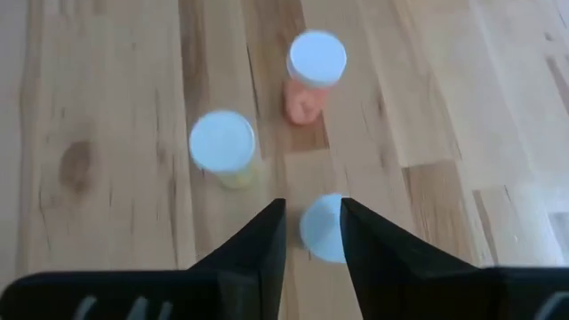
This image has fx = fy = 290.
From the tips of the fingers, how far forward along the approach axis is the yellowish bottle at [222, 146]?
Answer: Around 1.3 cm forward.
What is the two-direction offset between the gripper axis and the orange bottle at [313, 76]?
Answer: To center the orange bottle at [313, 76] on the tool axis, the gripper moves 0.1 cm to the left and 4.6 cm up.
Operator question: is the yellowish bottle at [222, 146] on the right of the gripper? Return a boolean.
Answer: False
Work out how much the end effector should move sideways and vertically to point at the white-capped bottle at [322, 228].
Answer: Jog 0.1 cm to the right and 0.7 cm down.
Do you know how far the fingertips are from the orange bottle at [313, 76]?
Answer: It's 5.8 cm.
